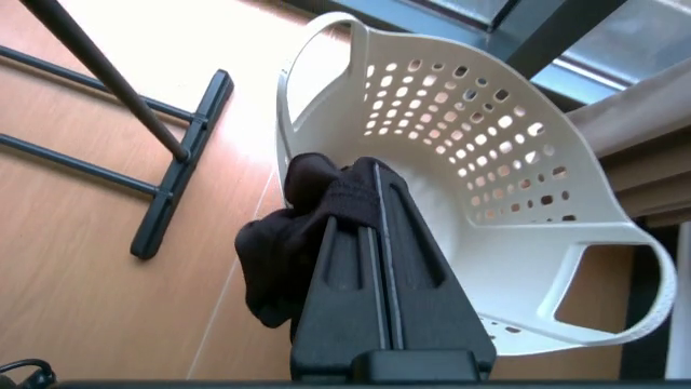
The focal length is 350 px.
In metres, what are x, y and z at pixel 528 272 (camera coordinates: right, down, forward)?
(0.265, 0.110, 0.495)

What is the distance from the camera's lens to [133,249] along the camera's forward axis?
0.616 metres

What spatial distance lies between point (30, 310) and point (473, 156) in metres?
0.797

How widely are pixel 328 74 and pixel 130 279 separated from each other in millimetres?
559

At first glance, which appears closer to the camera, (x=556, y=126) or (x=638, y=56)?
(x=556, y=126)

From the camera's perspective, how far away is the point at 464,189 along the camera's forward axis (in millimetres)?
654

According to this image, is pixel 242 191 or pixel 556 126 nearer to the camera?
pixel 556 126

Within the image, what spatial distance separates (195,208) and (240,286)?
0.172m

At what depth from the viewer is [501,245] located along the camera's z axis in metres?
0.571

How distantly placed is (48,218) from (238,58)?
1.529 ft

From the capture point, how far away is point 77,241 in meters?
0.620

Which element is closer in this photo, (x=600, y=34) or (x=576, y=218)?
(x=576, y=218)

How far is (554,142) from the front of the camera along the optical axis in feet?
1.589

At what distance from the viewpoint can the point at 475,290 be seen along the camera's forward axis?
1.812ft

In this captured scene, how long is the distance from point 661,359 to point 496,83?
2.136 feet

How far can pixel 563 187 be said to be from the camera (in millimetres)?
489

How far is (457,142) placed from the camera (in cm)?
61.3

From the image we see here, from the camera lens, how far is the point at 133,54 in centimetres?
70.1

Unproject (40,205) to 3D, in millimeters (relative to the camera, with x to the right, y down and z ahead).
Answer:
(-543, 19, 623)

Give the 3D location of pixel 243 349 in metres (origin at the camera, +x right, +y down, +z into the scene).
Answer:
(-0.178, 0.277, 0.627)

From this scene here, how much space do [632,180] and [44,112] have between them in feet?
3.509
